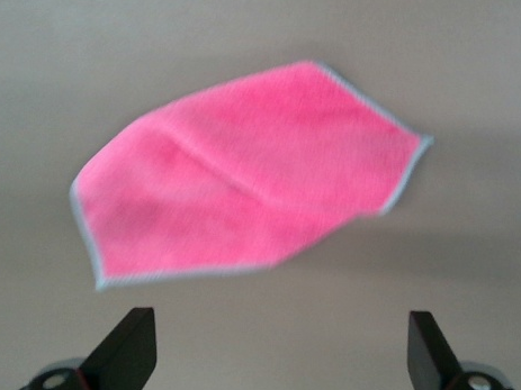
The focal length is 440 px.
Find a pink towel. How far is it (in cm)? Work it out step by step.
Pixel: (240, 172)
Edge pixels: (81, 230), (402, 123)
Apparent span = √((402 - 81)² + (230 - 123)²) = 338 px
True span ≈ 25.8 cm
Depth = focal length × true span / apparent span = 440 × 25.8 / 338 = 33.6 cm
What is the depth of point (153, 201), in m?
0.329
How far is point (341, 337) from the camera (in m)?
0.352
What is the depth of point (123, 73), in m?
0.314
